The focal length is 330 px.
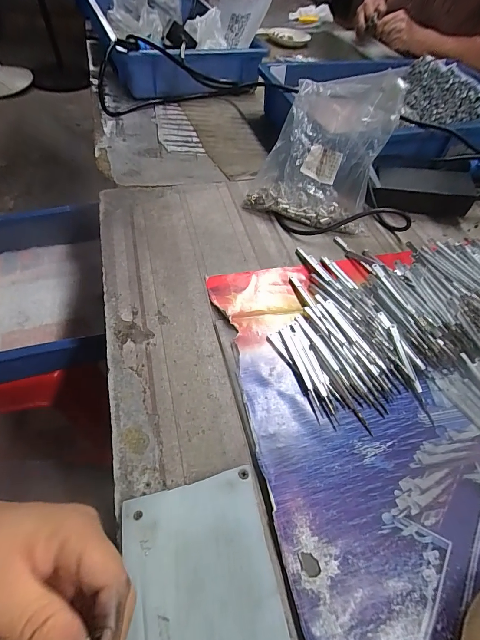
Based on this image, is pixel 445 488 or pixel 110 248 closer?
pixel 445 488

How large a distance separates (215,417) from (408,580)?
0.173 metres

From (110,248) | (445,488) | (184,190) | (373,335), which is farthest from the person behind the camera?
(184,190)

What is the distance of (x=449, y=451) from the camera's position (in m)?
0.281

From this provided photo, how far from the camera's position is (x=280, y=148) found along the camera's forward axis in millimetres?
438

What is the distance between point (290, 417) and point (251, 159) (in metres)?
0.430

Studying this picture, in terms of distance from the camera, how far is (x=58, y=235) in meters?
0.578

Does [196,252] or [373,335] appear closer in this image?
[373,335]

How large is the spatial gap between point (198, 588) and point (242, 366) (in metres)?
0.163

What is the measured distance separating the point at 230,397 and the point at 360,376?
12.3 centimetres

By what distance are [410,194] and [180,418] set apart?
420 millimetres

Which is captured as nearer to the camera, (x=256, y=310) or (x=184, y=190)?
(x=256, y=310)

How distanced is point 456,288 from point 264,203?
9.77 inches

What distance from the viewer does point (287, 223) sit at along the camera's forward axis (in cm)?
44.2

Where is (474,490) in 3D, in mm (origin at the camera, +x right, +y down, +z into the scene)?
(186, 135, 264)

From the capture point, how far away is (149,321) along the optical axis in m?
0.334

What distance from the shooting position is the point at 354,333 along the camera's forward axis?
33.1 centimetres

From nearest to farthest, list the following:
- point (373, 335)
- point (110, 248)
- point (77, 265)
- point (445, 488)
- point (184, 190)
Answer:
point (445, 488) < point (373, 335) < point (110, 248) < point (184, 190) < point (77, 265)

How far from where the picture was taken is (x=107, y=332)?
0.322m

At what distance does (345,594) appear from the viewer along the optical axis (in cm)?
21.7

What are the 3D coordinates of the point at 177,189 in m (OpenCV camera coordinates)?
(-0.088, -0.183, 0.466)

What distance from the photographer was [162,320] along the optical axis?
0.336 m

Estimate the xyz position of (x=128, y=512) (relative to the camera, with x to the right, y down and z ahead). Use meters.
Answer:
(-0.077, 0.133, 0.230)
